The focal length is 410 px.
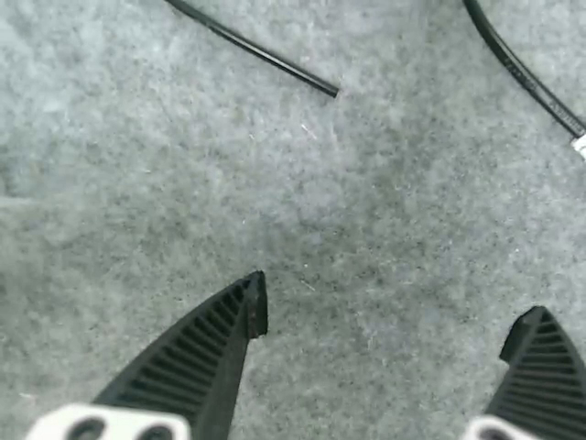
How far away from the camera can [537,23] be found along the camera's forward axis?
156 millimetres

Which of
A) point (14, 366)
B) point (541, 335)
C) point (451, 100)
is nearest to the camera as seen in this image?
point (541, 335)

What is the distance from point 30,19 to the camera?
131mm

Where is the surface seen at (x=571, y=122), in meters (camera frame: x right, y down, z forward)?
(0.102, -0.037, 0.157)

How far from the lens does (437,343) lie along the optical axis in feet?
0.479

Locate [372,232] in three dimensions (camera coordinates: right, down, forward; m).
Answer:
(0.025, 0.004, 0.144)

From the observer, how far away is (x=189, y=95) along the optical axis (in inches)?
5.38

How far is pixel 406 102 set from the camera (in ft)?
0.485

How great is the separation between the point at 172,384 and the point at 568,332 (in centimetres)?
14.3

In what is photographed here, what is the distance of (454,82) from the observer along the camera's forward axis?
0.151 meters

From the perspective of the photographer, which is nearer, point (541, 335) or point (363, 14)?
point (541, 335)

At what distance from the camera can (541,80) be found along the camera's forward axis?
0.511 ft

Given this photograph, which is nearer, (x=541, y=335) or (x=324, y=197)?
(x=541, y=335)

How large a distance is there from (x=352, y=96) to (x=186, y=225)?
72mm

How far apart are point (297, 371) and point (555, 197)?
11.4cm

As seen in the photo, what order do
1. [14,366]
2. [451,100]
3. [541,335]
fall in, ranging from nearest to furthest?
[541,335] < [14,366] < [451,100]

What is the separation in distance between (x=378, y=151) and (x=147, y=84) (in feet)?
0.264

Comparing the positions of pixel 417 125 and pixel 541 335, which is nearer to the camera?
pixel 541 335

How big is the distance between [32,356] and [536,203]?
0.587 feet

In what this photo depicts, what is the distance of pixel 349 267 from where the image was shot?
0.468 ft

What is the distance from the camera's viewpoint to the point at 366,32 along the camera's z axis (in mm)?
147

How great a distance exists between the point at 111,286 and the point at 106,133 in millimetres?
49

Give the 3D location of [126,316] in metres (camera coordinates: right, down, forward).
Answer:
(-0.056, 0.031, 0.133)
